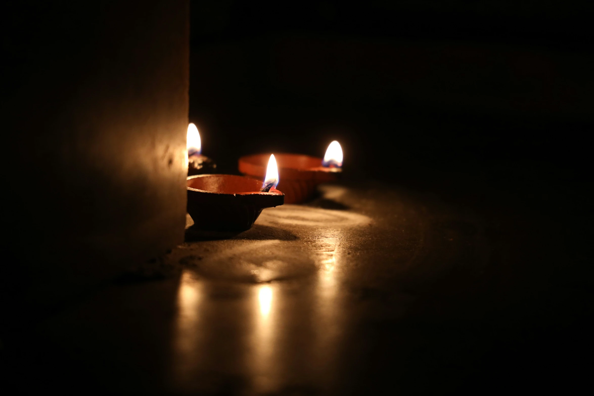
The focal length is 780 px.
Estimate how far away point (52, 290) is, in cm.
36.9
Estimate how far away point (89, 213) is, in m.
0.38
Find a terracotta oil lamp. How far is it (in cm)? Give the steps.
Pixel: (298, 171)
Opposite edges: (241, 172), (341, 170)
Size in the image = √((341 − 241)² + (172 − 170)²) = 100 px
Real size ≈ 7.3 cm
Depth = focal length × real size ÷ size in the image = 780 × 7.3 ÷ 100 = 56.9 cm
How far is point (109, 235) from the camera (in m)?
0.40
